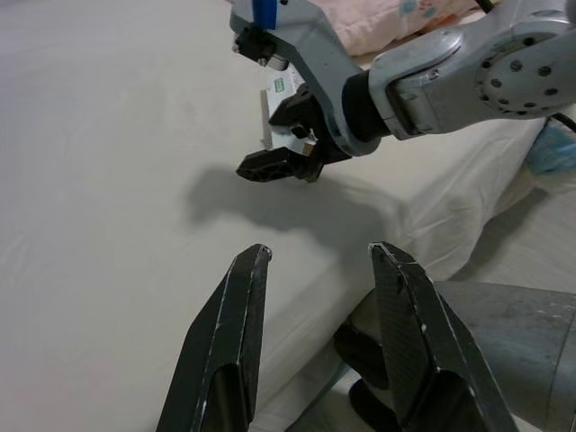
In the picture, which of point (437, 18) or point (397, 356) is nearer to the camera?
point (397, 356)

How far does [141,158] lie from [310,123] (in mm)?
197

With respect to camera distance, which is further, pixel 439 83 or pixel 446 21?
pixel 446 21

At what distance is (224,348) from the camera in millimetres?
69

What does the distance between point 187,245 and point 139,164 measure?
121mm

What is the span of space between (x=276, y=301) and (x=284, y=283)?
0.055 ft

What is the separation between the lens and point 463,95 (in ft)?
0.70

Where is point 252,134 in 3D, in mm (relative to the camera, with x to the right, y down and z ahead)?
(-39, -88, 391)

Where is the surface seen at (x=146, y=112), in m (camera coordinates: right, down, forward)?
(-0.169, -0.124, 0.431)

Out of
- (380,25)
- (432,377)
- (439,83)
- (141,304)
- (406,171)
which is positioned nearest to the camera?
(432,377)

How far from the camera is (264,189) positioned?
344 mm

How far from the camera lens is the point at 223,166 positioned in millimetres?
364

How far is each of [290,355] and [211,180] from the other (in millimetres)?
176

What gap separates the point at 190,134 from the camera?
1.308 ft

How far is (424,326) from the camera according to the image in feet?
0.24

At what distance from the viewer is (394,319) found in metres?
0.09

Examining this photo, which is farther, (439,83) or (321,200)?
(321,200)

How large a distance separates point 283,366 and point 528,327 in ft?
0.58

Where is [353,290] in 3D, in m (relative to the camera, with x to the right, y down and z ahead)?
(0.055, 0.063, 0.314)

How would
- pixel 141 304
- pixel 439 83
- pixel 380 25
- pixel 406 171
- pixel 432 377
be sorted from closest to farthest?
pixel 432 377
pixel 439 83
pixel 141 304
pixel 406 171
pixel 380 25

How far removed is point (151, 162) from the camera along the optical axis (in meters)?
0.38

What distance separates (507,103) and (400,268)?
0.17 metres

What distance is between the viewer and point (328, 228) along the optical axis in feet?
1.05
